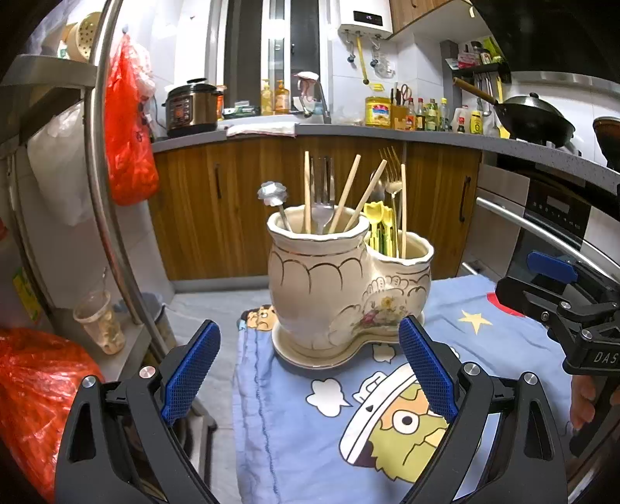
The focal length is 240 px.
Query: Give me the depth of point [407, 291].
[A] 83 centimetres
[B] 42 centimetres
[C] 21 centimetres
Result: [C]
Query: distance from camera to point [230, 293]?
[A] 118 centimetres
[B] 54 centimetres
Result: [A]
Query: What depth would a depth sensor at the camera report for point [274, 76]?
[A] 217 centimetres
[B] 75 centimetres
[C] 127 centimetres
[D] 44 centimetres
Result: [C]
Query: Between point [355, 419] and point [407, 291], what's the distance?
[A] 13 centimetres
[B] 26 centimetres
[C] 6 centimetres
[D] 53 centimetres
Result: [A]
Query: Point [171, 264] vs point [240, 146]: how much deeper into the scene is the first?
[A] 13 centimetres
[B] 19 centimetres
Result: [B]
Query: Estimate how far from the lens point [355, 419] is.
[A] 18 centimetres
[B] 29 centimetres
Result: [A]
